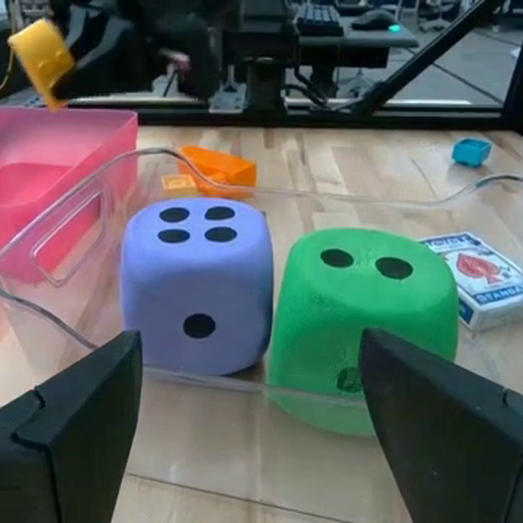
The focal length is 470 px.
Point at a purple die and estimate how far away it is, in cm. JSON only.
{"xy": [196, 256], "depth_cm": 23.3}
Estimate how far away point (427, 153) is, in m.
0.61
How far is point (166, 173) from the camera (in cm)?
55.4
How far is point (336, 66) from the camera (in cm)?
110.2
